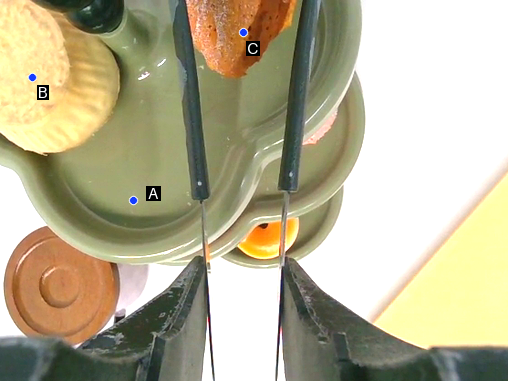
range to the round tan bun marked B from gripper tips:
113 mm
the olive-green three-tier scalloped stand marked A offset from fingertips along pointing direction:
40 mm
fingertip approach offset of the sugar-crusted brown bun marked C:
52 mm
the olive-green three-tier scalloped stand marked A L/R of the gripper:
left
